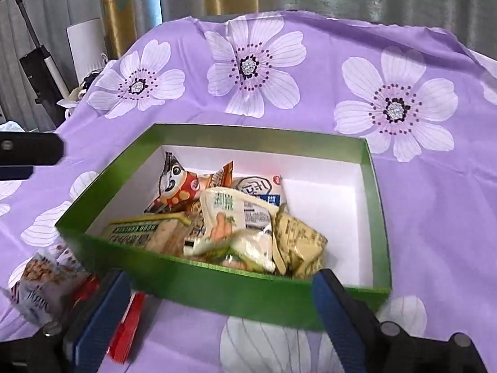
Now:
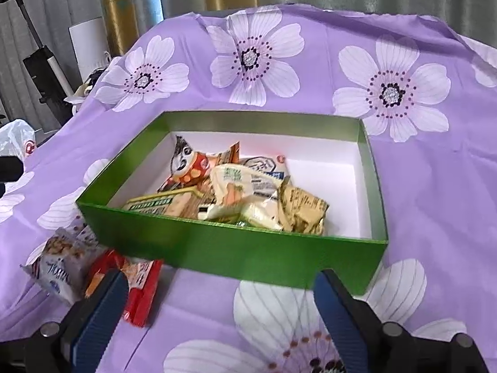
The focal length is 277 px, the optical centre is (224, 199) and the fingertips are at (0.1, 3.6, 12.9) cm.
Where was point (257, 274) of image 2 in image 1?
[247, 311]
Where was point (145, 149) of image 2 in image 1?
[133, 165]
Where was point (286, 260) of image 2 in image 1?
[277, 302]
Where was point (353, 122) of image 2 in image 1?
[356, 142]
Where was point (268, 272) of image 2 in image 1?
[259, 311]
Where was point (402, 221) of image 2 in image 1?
[404, 253]
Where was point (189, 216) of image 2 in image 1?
[174, 247]
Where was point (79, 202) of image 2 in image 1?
[60, 226]
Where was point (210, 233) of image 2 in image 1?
[196, 271]
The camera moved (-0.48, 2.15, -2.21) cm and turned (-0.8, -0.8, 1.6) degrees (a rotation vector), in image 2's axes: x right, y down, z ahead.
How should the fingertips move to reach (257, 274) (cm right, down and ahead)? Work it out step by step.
Same point in image 1: (247, 311)
Lens distortion: too large to triangulate
Estimated depth ≈ 22.1 cm
Right of the camera ≈ 2.7 cm
Down from the camera ≈ 6.2 cm
Offset = (right, down, depth) - fingertips = (2.7, 6.2, 22.1) - (0.1, 3.6, 12.9) = (2.6, 2.6, 9.2) cm
Is that point where the fingertips would close? no
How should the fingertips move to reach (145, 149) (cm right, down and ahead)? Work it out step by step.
Same point in image 1: (133, 165)
Lens distortion: small
Corrected for the turn = (133, 165) rotated by (0.8, 0.8, -1.6) degrees = (136, 164)
Shift in y = 164 - 149 = 15 px
Pixels from centre = 164 - 199 = -35 px
Depth = (focal length × move down - pixels from centre × move ahead) / shift = (277 × 2.15 - (-35) × (-2.21)) / 15 = (595.55 - 77.35) / 15 = 518.2 / 15 = 34.5 cm
Right of the camera ≈ -10.3 cm
Down from the camera ≈ -6.5 cm
Offset = (right, down, depth) - fingertips = (-10.3, -6.5, 34.5) - (0.1, 3.6, 12.9) = (-10.4, -10.1, 21.6) cm
Is that point where the fingertips would close? no
